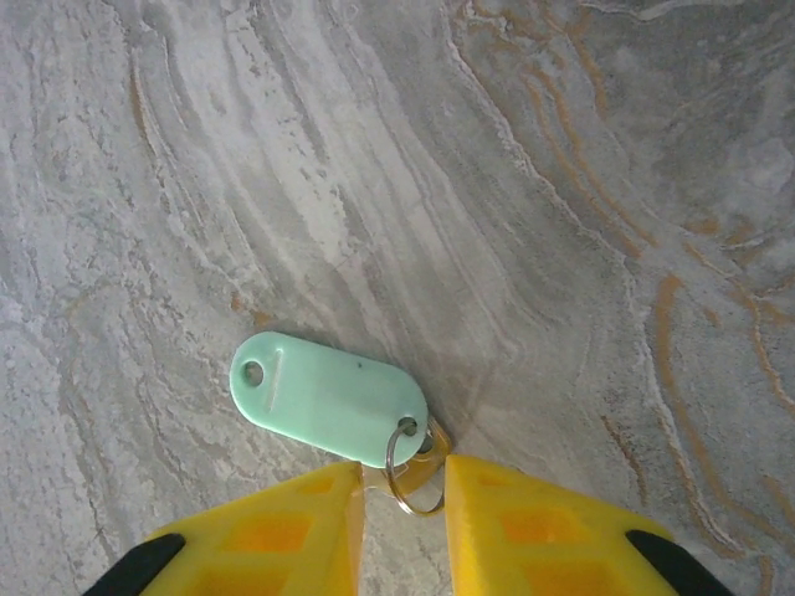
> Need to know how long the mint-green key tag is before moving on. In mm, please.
Maybe 48 millimeters.
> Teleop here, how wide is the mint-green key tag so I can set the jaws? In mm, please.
22 millimeters or so.
